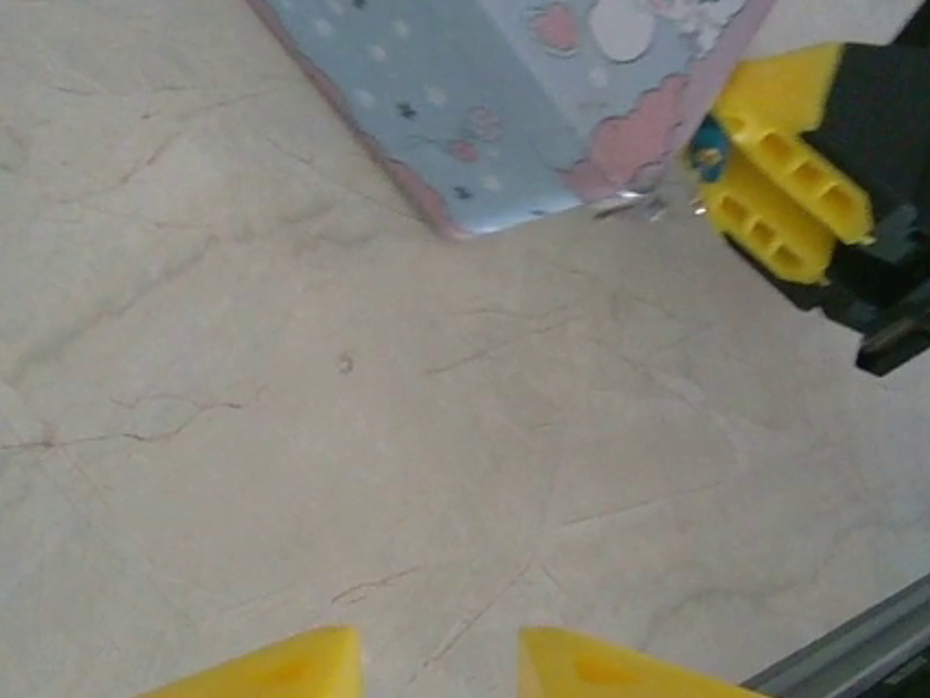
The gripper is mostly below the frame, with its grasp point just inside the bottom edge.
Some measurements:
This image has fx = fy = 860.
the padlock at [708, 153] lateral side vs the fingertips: Right
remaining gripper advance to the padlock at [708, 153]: 19.9 cm
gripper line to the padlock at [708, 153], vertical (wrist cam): 1.0 cm up
